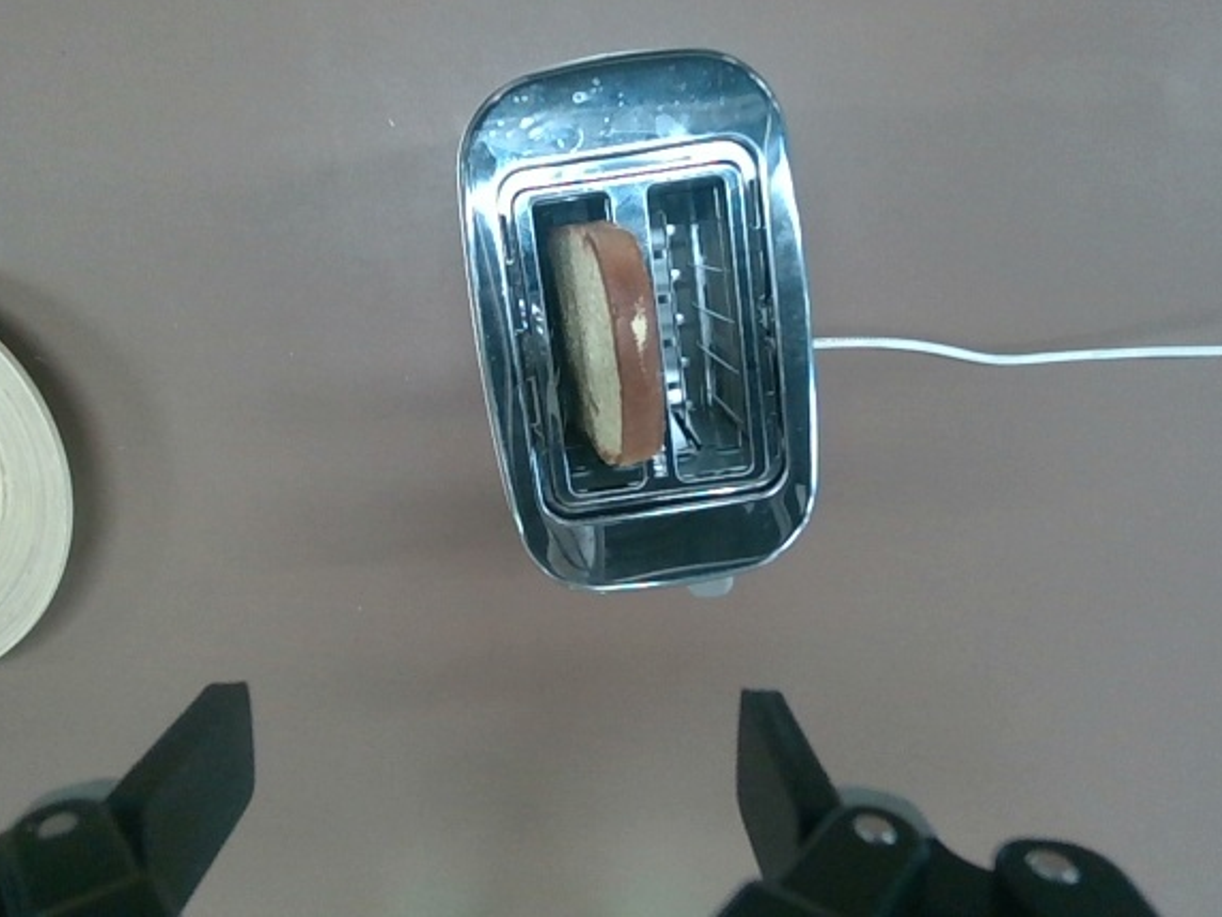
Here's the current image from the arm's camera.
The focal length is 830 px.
the toaster at x=639, y=127 breadth: 152 millimetres.
the toaster at x=639, y=127 longest dimension: 246 millimetres.
measured depth of the bread at x=607, y=336: 333 millimetres.
range to the toaster at x=639, y=127: 360 millimetres.
